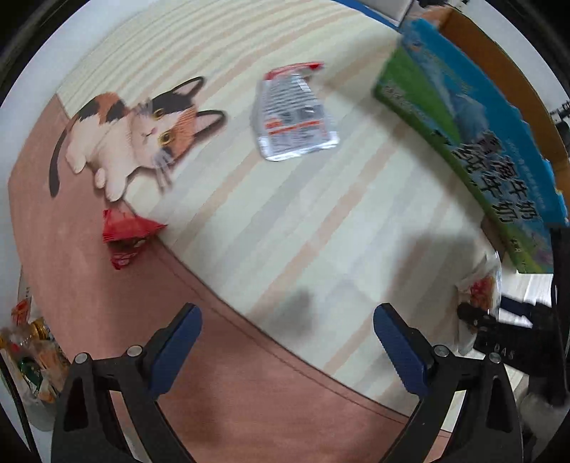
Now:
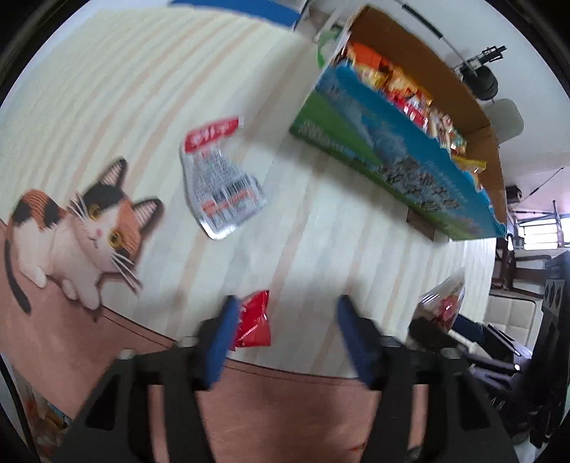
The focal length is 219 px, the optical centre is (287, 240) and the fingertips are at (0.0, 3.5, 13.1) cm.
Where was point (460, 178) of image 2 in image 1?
[540, 169]
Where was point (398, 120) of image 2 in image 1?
[479, 82]
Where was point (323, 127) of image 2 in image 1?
[405, 90]
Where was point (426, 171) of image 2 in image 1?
[507, 156]
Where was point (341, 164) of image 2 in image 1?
[421, 139]
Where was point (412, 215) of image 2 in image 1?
[486, 223]
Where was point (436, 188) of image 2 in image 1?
[515, 183]
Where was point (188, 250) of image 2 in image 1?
[234, 164]
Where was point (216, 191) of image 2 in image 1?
[285, 111]
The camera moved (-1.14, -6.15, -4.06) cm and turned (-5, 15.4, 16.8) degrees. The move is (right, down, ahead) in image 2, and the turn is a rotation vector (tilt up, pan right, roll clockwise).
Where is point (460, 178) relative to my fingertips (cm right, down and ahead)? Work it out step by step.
Match in image 1: (540, 169)
Lens distortion: too large to triangulate
Depth by eye ≈ 15.5 cm
Right of the camera ≈ 16.6 cm
Down from the camera ≈ -6.0 cm
Offset = (right, down, depth) - fingertips = (16.6, -6.0, 15.5) - (0.0, 3.5, 13.1) = (16.6, -9.5, 2.4) cm
Between the fingers? no
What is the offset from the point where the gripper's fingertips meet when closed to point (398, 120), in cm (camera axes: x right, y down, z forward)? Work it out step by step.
Match in image 1: (479, 82)
Lens distortion: too large to triangulate
Depth by eye ≈ 13.4 cm
Right of the camera ≈ 8.6 cm
Down from the camera ≈ -9.3 cm
Offset = (right, down, depth) - fingertips = (8.6, -9.3, 13.4) - (0.0, 3.5, 13.1) = (8.6, -12.8, 0.3) cm
Between the fingers? no
